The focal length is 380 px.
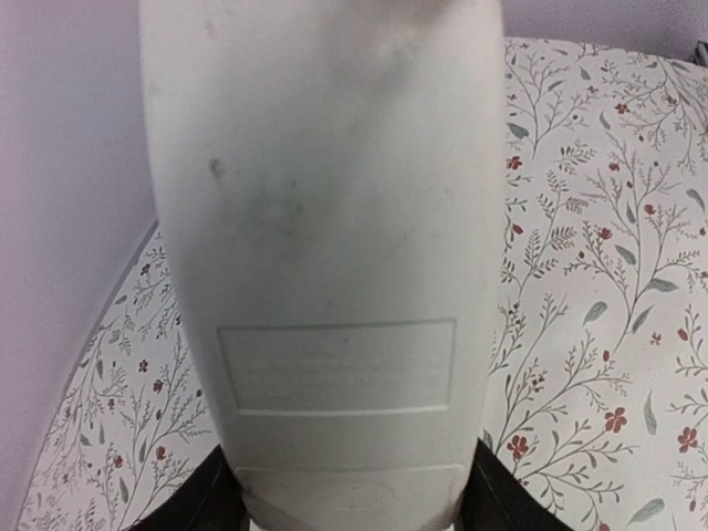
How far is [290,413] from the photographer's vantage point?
0.207 ft

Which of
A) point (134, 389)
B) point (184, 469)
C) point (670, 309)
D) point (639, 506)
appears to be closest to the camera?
point (639, 506)

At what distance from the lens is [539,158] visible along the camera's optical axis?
0.33 metres

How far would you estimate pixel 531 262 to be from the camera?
285 millimetres

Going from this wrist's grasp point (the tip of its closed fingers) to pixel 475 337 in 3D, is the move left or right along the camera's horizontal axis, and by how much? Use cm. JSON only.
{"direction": "right", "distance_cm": 2.0}

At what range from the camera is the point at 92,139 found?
1.391 feet

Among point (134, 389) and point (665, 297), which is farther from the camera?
point (134, 389)

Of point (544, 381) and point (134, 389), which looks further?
point (134, 389)

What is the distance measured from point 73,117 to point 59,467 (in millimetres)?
473

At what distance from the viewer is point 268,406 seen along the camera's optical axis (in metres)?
0.06

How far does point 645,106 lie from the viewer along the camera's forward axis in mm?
314

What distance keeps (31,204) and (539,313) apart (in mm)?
582

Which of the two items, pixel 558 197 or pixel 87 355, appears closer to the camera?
pixel 558 197

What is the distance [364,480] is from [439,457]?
16mm

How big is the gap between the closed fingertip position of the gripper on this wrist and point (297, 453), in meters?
0.03

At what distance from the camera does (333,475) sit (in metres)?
0.07

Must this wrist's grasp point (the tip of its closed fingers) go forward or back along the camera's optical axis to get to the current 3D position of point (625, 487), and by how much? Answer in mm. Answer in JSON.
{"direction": "forward", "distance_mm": 83}

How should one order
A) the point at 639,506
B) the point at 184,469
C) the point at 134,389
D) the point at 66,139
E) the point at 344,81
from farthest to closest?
the point at 66,139, the point at 134,389, the point at 184,469, the point at 639,506, the point at 344,81

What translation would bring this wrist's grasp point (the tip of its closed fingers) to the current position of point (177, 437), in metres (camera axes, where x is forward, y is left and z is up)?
(0.225, 0.170, -0.122)

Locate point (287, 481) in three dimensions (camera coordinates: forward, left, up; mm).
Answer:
(70, 13, -47)

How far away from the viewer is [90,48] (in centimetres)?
37.8

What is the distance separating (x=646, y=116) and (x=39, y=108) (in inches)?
28.73

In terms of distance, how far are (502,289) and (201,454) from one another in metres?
0.30

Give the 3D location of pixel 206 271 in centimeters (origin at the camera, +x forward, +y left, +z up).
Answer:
(5.5, 2.2, -0.2)

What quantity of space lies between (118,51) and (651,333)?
69.2 cm

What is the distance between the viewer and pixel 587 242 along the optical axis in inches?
10.80

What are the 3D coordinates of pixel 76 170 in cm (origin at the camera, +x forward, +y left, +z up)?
(41.6, 37.6, 12.2)
